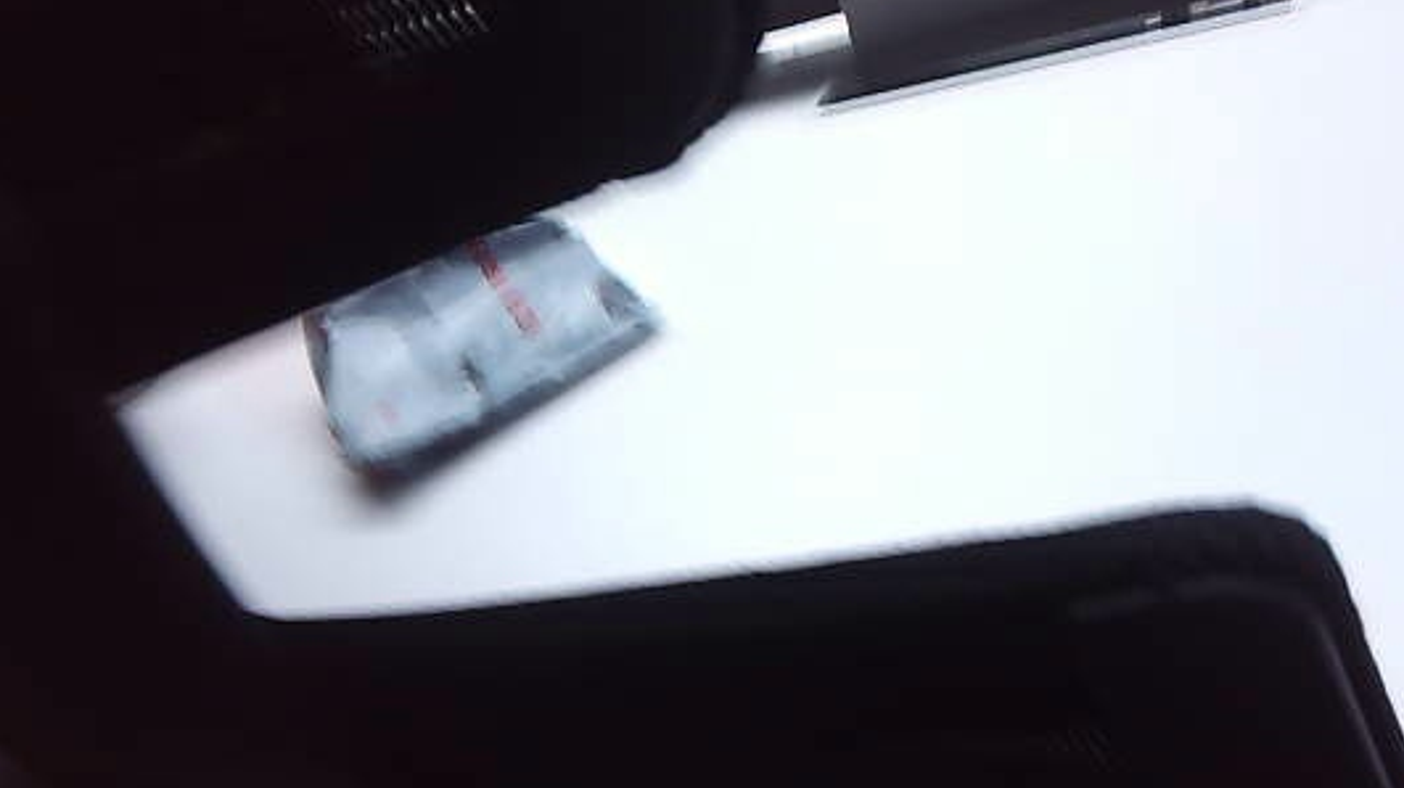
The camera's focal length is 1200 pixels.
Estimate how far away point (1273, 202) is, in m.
0.64
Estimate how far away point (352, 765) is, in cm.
22.5
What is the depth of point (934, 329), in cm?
68.3
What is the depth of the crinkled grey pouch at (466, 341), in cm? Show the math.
Real span ≈ 21.8 cm
Edges: (326, 405), (613, 276)
Span in the image = sqrt((613 - 326)^2 + (405 - 276)^2) = 315 px
Depth = focal length * real span / span in the image = 1200 * 21.8 / 315 = 83.0 cm
